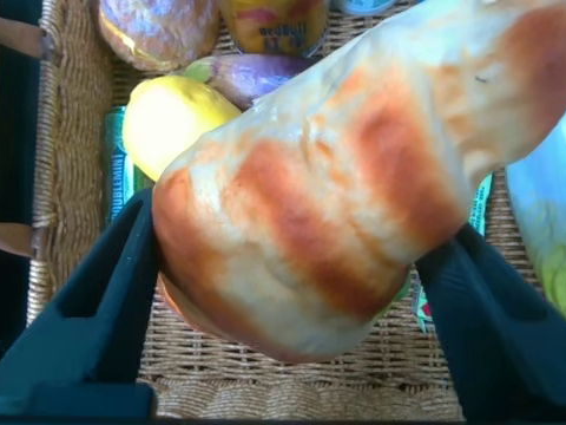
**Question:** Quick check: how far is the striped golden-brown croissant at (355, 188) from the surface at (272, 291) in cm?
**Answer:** 3.1 cm.

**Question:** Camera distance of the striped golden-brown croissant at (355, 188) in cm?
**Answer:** 8.1 cm.

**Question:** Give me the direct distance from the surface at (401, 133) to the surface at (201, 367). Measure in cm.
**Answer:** 21.4 cm.

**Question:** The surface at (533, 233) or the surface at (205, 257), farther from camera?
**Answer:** The surface at (533, 233).

